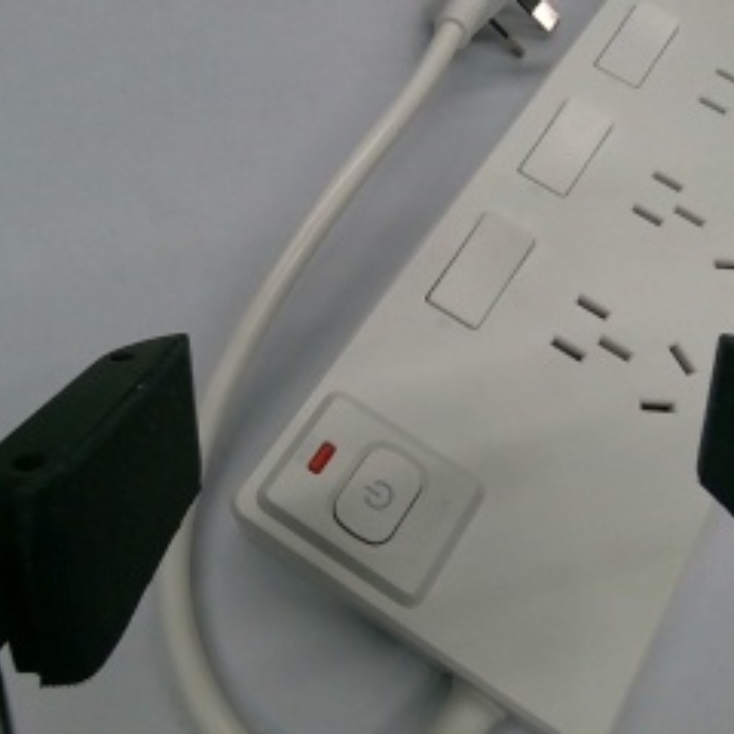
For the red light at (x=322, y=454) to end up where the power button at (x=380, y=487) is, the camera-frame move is 1.2 centimeters to the right, 0.6 centimeters down and 0.2 centimeters back.
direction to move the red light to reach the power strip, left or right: right
